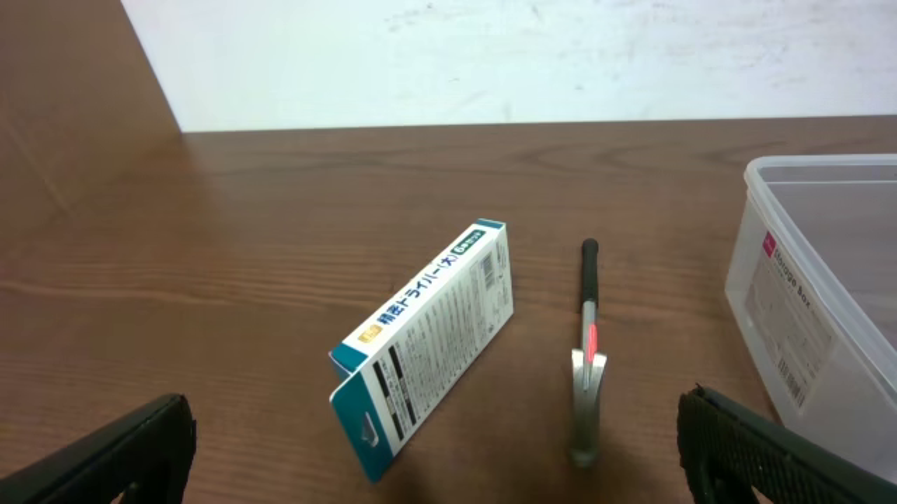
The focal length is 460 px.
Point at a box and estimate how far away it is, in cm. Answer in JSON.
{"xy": [402, 357], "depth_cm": 23.0}
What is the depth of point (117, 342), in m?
0.345
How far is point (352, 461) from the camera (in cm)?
25.3
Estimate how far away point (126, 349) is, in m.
0.337
